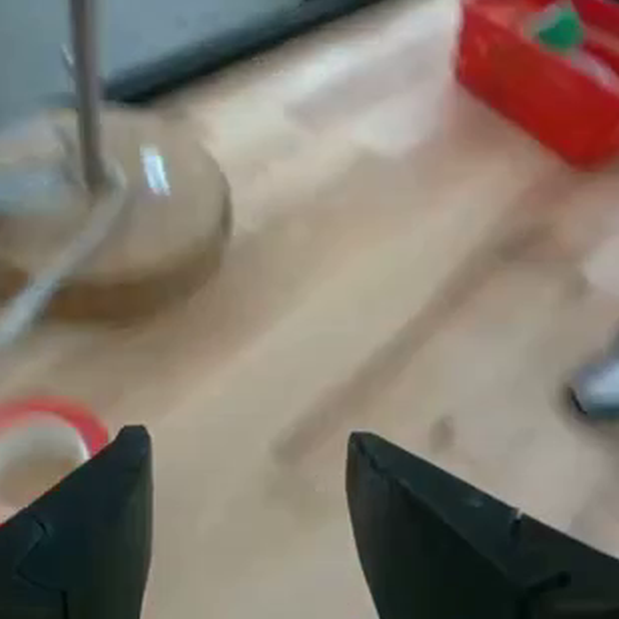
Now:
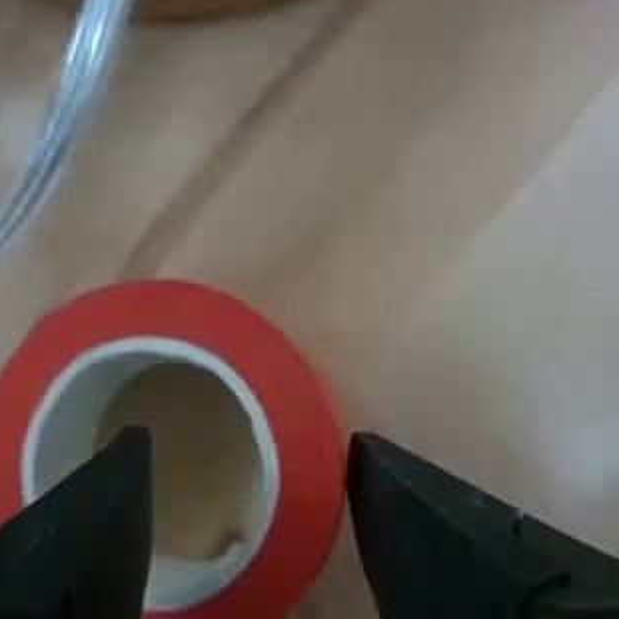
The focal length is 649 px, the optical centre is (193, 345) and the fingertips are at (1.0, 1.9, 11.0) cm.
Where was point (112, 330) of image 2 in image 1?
[29, 416]
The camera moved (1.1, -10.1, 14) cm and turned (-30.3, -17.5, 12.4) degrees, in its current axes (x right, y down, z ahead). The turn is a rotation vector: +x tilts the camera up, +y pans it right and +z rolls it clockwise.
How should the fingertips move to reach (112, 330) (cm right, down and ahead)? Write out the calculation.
Match in image 1: (29, 416)
Lens distortion: small
Corrected for the turn = (29, 416) rotated by (30.3, 17.5, -12.4) degrees = (209, 73)
Shift in y = 73 - 330 = -257 px
Pixels from centre = 73 - 345 = -272 px
Depth = (focal length · move down - pixels from centre · move ahead) / shift = (649 · (-10.1) - (-272) · 14) / (-257) = (-6554.9 - (-3808)) / (-257) = -2746.9 / (-257) = 10.7 cm
Right of the camera = (x - centre x) · depth / focal length = (112 - 193) · 10.7 / 649 = -1.3 cm
Down from the camera = (y - centre y) · depth / focal length = (330 - 345) · 10.7 / 649 = -0.2 cm
From the fingertips = (right, down, depth) - fingertips = (-1.3, -0.2, 10.7) - (1.0, 1.9, 11.0) = (-2.3, -2.1, -0.3) cm
Between the fingers? no
